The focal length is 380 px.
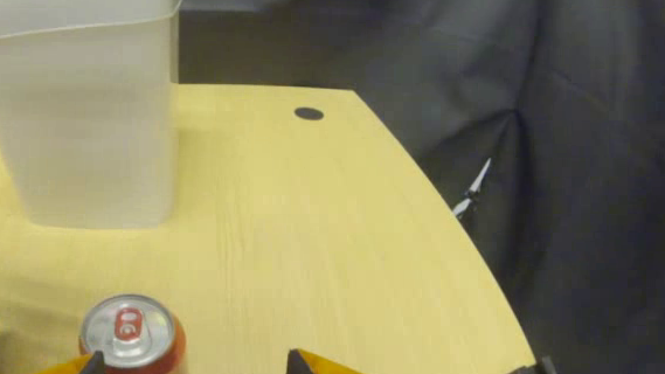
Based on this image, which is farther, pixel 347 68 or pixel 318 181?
pixel 347 68

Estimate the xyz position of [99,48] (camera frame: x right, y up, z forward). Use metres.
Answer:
(-0.175, 0.132, 0.237)

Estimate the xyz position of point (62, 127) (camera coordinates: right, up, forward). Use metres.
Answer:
(-0.238, 0.065, 0.269)

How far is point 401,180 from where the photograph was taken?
557 mm

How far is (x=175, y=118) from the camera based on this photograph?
1.921 feet

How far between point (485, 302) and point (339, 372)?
325 mm

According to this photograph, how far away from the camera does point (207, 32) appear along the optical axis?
25.78 inches

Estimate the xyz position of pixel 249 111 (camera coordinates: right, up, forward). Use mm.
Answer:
(-145, 156, 654)

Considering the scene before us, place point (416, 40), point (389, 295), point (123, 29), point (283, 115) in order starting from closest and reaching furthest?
point (123, 29)
point (389, 295)
point (283, 115)
point (416, 40)

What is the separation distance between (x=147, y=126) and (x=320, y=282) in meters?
0.242

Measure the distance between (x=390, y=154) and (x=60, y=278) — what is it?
0.517 m

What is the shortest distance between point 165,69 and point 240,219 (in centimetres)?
20.9

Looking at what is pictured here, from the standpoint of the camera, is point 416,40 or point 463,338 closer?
point 463,338

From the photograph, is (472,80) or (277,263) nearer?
(277,263)

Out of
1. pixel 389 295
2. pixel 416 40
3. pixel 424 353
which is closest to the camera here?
pixel 424 353

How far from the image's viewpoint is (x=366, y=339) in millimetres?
321

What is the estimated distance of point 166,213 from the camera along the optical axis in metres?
0.384

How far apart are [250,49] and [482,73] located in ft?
1.715

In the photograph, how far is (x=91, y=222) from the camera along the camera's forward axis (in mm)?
346

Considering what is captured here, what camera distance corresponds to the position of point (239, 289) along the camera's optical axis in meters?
0.338

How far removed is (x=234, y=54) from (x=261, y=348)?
0.640m

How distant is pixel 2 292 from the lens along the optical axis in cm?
24.0

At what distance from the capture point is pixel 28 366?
0.646ft
